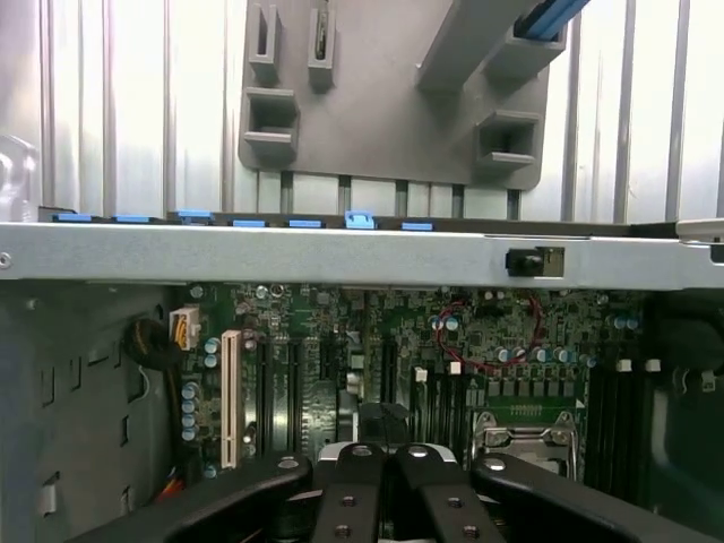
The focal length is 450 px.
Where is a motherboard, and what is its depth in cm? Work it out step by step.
Position in the image: (483, 368)
Edges: (182, 380), (588, 381)
Apparent size = √((588 − 182)² + (381 − 380)²) = 406 px
Actual size ≈ 27.3 cm
Distance from the camera = focal length × actual size / apparent size = 450 × 27.3 / 406 = 30.3 cm
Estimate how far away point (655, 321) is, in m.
0.302
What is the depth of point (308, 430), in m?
0.295
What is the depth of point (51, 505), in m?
0.170
